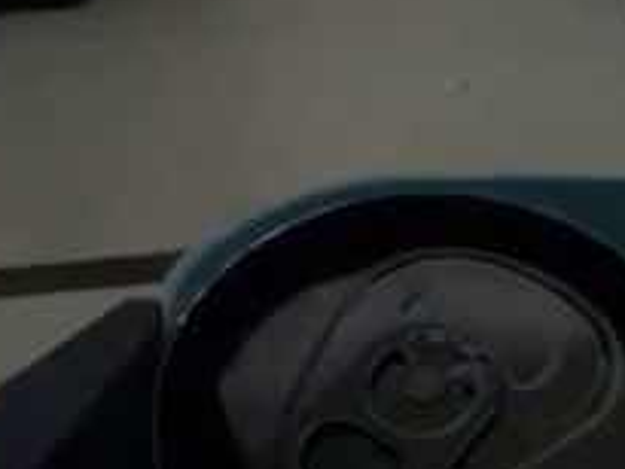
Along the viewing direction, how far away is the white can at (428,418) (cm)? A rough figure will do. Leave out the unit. 10
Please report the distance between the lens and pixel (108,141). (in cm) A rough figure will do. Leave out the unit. 187
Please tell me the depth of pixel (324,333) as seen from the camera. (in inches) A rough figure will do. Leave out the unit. 4
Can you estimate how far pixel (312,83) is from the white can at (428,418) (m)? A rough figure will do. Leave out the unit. 1.92
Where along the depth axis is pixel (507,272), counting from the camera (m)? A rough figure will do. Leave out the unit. 0.11
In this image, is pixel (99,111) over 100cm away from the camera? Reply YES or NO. YES
